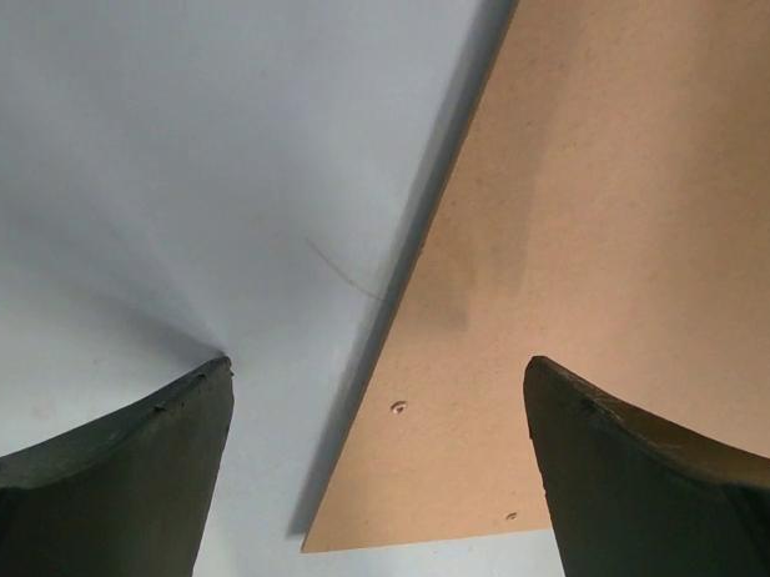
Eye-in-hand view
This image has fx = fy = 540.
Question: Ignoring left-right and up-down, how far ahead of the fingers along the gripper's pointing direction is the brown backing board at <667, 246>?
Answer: 3.8cm

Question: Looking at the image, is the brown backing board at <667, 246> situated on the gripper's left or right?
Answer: Right

